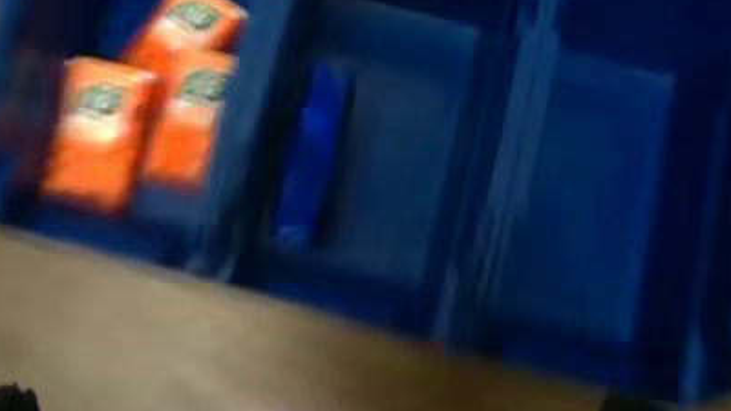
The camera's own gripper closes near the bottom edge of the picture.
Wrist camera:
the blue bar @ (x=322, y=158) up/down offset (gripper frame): down 30mm
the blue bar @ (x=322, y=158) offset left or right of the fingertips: left 4mm
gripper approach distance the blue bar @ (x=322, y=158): 165mm
